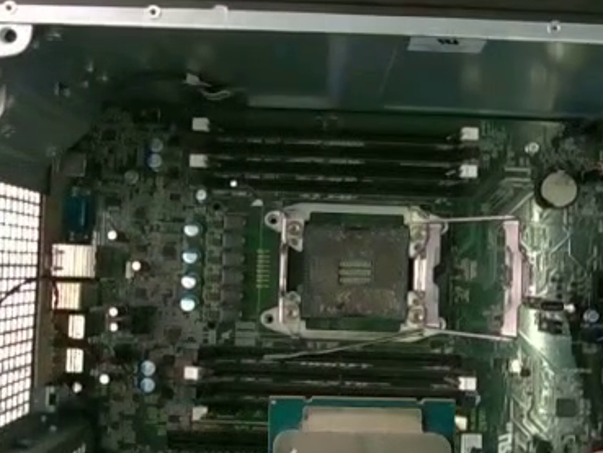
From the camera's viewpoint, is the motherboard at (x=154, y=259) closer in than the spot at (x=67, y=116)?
Nope
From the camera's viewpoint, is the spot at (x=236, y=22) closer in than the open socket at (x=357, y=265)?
Yep
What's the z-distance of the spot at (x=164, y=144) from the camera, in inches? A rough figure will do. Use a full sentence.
The spot at (x=164, y=144) sits 15 in from the camera.
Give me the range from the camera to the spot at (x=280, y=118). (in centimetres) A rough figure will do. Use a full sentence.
The spot at (x=280, y=118) has a depth from the camera of 37 cm.
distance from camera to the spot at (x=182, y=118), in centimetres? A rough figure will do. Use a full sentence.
The distance between the lens and the spot at (x=182, y=118) is 37 cm.
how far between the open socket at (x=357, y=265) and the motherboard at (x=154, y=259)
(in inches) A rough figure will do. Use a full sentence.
The Euclidean distance from the open socket at (x=357, y=265) to the motherboard at (x=154, y=259) measures 5 in.
